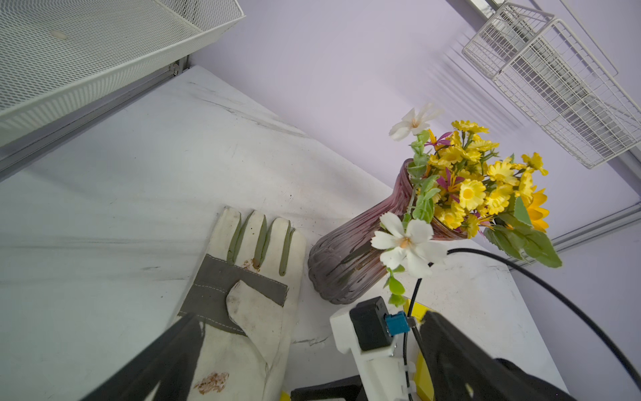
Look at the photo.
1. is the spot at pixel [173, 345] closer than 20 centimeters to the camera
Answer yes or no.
yes
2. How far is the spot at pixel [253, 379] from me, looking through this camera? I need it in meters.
0.250 meters
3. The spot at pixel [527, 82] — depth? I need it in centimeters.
44.4 centimeters
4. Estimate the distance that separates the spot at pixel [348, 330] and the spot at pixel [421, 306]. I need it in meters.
0.322 meters
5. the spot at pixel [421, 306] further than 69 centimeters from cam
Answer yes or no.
no
